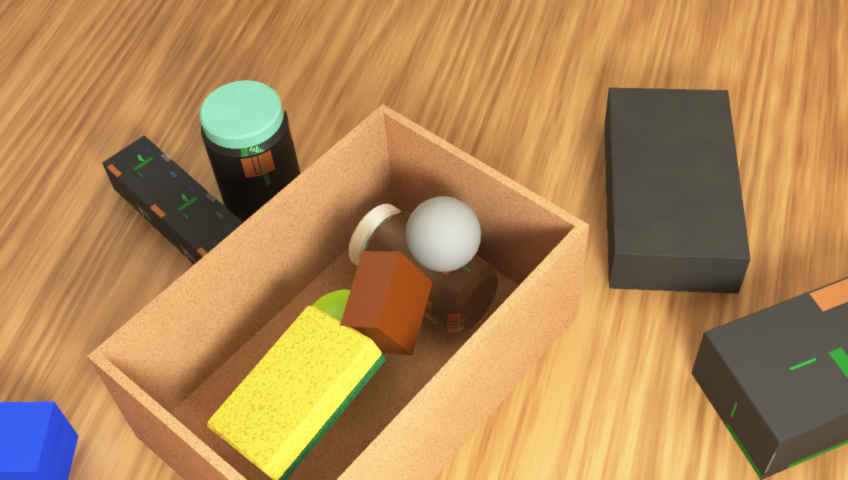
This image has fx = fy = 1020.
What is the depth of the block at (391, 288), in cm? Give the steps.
Actual size ≈ 6.5 cm
Edges: (375, 343), (402, 254)
Size in pixels = √((402 − 375)² + (343 − 254)²) = 93 px
Distance = focal length × actual size / size in pixels = 1020 × 6.5 / 93 = 71.3 cm
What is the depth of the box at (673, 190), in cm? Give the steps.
Actual size ≈ 10.8 cm
Edges: (606, 192), (740, 189)
Size in pixels = √((740 − 606)² + (192 − 189)²) = 134 px
Distance = focal length × actual size / size in pixels = 1020 × 10.8 / 134 = 82.2 cm
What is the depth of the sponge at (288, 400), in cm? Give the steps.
Actual size ≈ 11.0 cm
Edges: (243, 455), (348, 327)
Size in pixels = √((348 − 243)² + (455 − 327)²) = 166 px
Distance = focal length × actual size / size in pixels = 1020 × 11.0 / 166 = 67.6 cm
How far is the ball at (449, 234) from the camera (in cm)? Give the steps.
Actual size ≈ 5.5 cm
Edges: (405, 234), (480, 234)
Size in pixels = 480 − 405 = 75 px
Distance = focal length × actual size / size in pixels = 1020 × 5.5 / 75 = 74.8 cm
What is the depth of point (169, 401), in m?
0.78
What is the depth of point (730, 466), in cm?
74.4
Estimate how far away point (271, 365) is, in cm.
71.2
